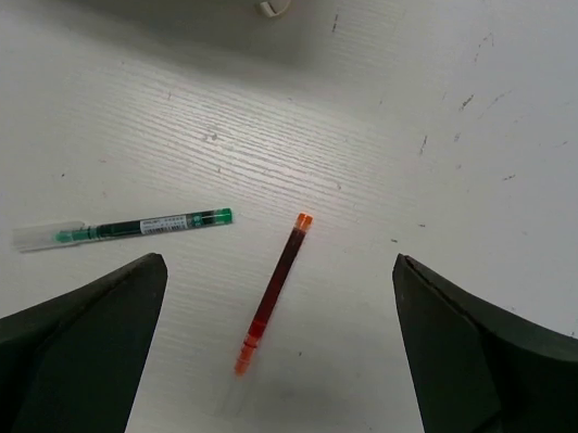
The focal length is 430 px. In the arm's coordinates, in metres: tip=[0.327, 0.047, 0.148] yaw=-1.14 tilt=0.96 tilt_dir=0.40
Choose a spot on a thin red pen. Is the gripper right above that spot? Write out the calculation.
Thin red pen: at (259, 323)
Where the gripper would land: (278, 256)
Error right in the image ~ -0.012 m
Error up in the image ~ -0.044 m
Image right, in the arm's axes = (cos(yaw), sin(yaw)) = (cos(-1.14), sin(-1.14)) = (0.418, -0.909)
Image up, in the arm's axes = (-sin(yaw), cos(yaw)) = (0.909, 0.418)
Move = error right * image right + error up * image up = -0.012 * (0.418, -0.909) + (-0.044) * (0.909, 0.418) = (-0.045, -0.007) m
New position = tip + move = (0.327, 0.047) + (-0.045, -0.007) = (0.282, 0.040) m
Distance to move = sqrt((-0.045)**2 + (-0.007)**2) = 0.046 m
Lined up (within 0.02 m)? 0.046 >= 0.02, so no
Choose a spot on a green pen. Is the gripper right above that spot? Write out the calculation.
Green pen: at (63, 234)
Where the gripper would land: (278, 256)
Error right in the image ~ -0.141 m
Error up in the image ~ 0.014 m
Image right, in the arm's axes = (cos(yaw), sin(yaw)) = (cos(-1.14), sin(-1.14)) = (0.418, -0.909)
Image up, in the arm's axes = (-sin(yaw), cos(yaw)) = (0.909, 0.418)
Move = error right * image right + error up * image up = -0.141 * (0.418, -0.909) + 0.014 * (0.909, 0.418) = (-0.046, 0.134) m
New position = tip + move = (0.327, 0.047) + (-0.046, 0.134) = (0.281, 0.181) m
Distance to move = sqrt((-0.046)**2 + 0.134**2) = 0.142 m
Lined up (within 0.02 m)? 0.142 >= 0.02, so no
